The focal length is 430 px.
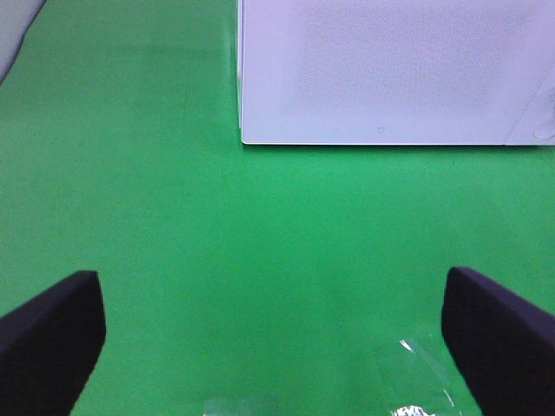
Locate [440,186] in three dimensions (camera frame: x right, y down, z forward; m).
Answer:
(0.201, -0.003, 0.523)

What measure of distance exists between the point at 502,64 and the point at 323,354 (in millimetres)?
363

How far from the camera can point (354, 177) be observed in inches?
20.71

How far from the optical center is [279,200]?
0.495 m

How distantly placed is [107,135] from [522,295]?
507mm

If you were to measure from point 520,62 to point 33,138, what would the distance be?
58.2 cm

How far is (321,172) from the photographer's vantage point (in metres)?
0.529

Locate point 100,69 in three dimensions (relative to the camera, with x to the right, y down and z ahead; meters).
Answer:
(-0.263, -0.179, 0.646)

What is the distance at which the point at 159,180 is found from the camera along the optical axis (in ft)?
1.656

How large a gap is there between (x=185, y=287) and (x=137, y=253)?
0.212 ft

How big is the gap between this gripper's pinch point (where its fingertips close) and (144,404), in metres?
0.285

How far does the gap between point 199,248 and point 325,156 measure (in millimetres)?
204

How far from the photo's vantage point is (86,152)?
1.735 ft

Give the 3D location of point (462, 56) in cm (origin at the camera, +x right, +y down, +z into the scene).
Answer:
(20.0, -14.2, 46.2)

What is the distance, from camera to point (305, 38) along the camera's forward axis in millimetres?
431

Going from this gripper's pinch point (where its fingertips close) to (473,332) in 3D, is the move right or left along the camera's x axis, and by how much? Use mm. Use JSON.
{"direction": "right", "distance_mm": 49}

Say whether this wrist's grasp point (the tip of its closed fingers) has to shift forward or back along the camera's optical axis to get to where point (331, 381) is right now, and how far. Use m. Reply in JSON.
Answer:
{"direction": "forward", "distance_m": 0.244}

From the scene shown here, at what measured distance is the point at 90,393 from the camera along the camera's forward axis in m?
0.348

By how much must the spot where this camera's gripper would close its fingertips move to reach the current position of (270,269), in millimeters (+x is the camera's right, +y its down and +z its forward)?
(-6, 50, 312)

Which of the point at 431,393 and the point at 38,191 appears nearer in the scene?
the point at 431,393

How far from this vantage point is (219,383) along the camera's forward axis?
1.178 ft

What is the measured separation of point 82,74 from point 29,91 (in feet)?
0.249

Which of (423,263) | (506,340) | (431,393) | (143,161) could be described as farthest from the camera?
(143,161)

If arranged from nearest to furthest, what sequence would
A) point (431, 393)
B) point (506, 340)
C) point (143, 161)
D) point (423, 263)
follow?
point (506, 340)
point (431, 393)
point (423, 263)
point (143, 161)

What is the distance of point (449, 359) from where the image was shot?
1.257 feet

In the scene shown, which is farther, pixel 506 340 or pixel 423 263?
pixel 423 263

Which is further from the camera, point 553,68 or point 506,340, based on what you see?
point 553,68
